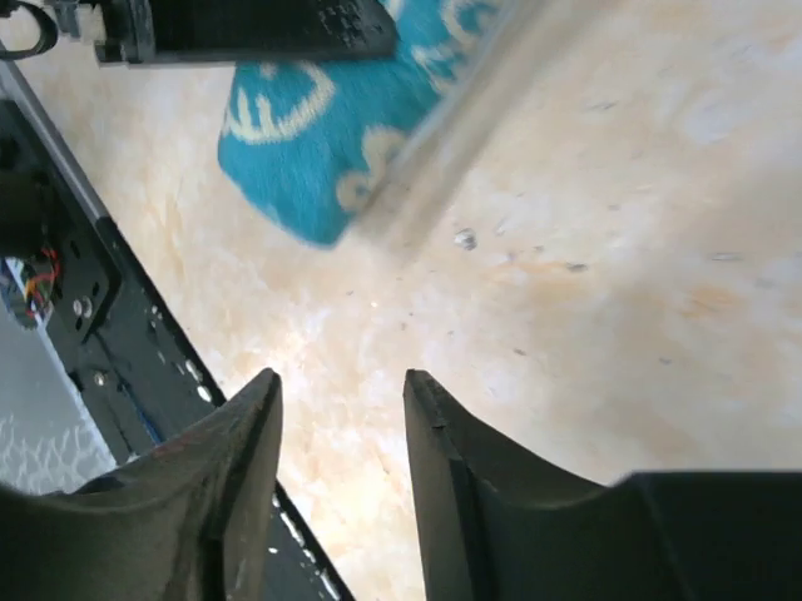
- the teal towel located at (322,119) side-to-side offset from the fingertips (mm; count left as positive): 9
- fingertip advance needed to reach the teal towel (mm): 87
